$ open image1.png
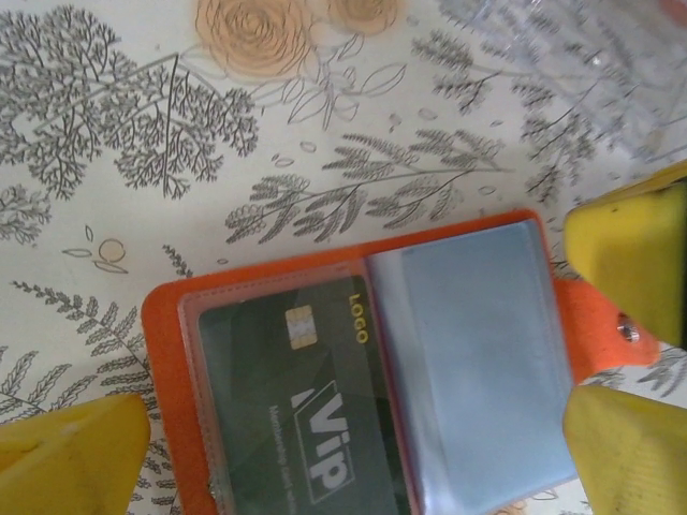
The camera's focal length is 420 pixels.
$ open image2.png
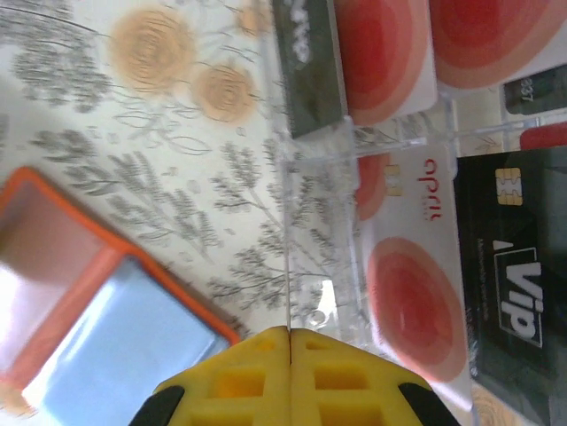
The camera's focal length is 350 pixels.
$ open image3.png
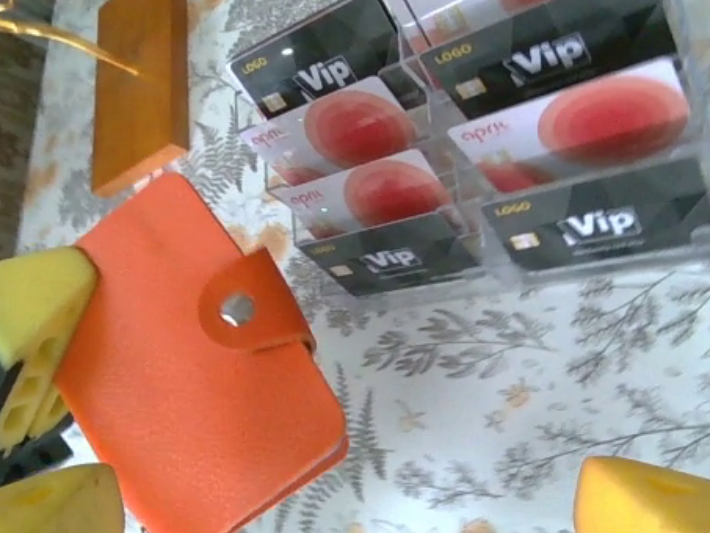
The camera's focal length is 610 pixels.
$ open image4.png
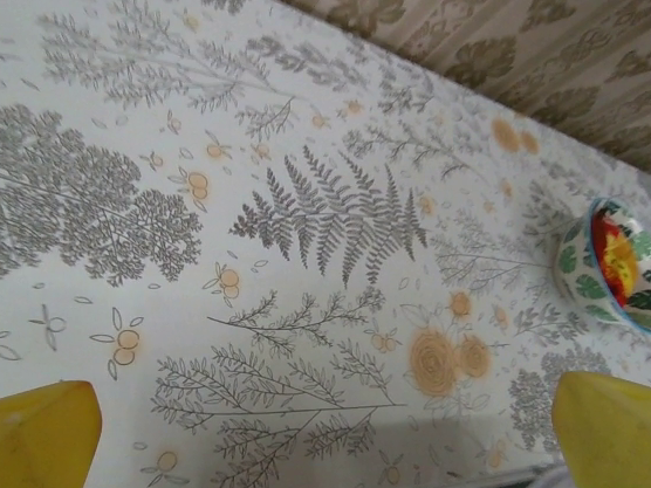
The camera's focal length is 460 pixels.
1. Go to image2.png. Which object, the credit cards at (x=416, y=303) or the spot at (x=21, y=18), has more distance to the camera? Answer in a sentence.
Between the spot at (x=21, y=18) and the credit cards at (x=416, y=303), the one that lies farther from the camera is the spot at (x=21, y=18).
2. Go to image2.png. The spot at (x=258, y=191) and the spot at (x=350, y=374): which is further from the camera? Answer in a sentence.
Of the spot at (x=258, y=191) and the spot at (x=350, y=374), the one with the larger depth is the spot at (x=258, y=191).
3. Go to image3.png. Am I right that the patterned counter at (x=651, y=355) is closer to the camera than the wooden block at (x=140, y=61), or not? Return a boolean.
True
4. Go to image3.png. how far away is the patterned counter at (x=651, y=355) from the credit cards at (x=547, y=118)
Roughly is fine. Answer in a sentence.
The segment joining the credit cards at (x=547, y=118) and the patterned counter at (x=651, y=355) has a length of 110 millimetres.
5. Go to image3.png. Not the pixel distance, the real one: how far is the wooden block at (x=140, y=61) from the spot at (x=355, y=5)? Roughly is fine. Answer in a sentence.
The real-world distance between the wooden block at (x=140, y=61) and the spot at (x=355, y=5) is approximately 356 millimetres.
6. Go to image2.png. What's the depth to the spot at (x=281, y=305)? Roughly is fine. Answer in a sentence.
Relative to the camera, the spot at (x=281, y=305) sits at a depth of 183 millimetres.
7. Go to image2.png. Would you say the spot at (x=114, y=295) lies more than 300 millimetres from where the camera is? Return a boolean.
False
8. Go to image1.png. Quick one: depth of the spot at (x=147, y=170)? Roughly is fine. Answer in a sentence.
The distance from the camera to the spot at (x=147, y=170) is 134 millimetres.
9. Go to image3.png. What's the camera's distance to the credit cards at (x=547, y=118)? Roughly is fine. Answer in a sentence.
The credit cards at (x=547, y=118) sit 239 millimetres from the camera.
